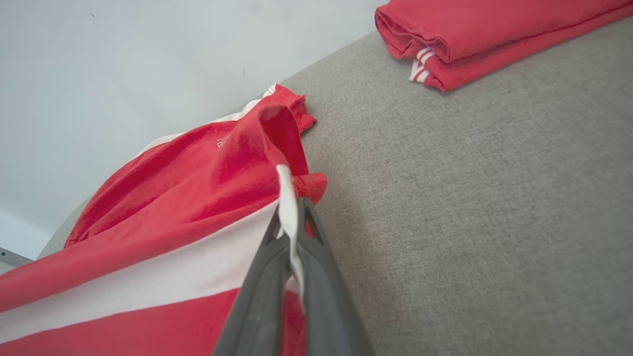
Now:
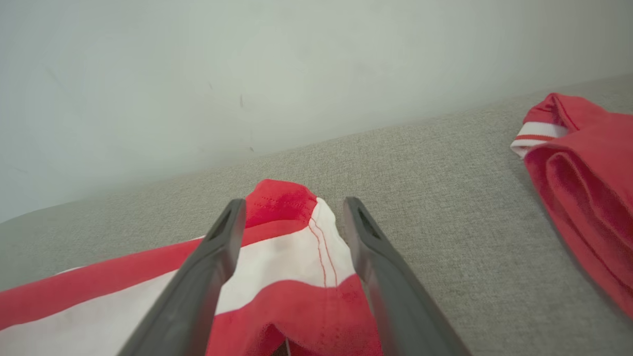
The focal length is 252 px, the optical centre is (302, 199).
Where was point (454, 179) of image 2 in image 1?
[353, 53]
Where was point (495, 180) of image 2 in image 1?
[371, 46]
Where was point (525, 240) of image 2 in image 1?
[375, 60]
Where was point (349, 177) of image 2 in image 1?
[303, 73]
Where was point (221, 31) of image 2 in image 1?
[218, 16]
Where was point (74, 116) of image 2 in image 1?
[123, 100]
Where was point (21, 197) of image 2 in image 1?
[83, 181]
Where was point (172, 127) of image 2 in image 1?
[193, 96]
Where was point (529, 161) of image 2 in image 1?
[377, 26]
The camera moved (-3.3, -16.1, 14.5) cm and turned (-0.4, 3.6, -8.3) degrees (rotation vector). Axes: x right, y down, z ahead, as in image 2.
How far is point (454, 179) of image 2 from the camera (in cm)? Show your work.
Match in image 1: (353, 53)
Lens distortion: small
Without the rotation = (353, 53) rotated by (0.4, -3.6, 8.3) degrees = (357, 60)
Shift in y = 60 - 179 = -119 px
Pixels from centre = 60 - 199 = -139 px
Depth = (focal length × move down - pixels from centre × move ahead) / shift = (252 × (-16.1) - (-139) × 14.5) / (-119) = (-4057.2 - (-2015.5)) / (-119) = -2041.7 / (-119) = 17.2 cm
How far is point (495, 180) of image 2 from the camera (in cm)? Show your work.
Match in image 1: (371, 46)
Lens distortion: small
Without the rotation = (371, 46) rotated by (0.4, -3.6, 8.3) degrees = (376, 57)
Shift in y = 57 - 180 = -123 px
Pixels from centre = 57 - 199 = -142 px
Depth = (focal length × move down - pixels from centre × move ahead) / shift = (252 × (-16.1) - (-142) × 14.5) / (-123) = (-4057.2 - (-2059)) / (-123) = -1998.2 / (-123) = 16.2 cm
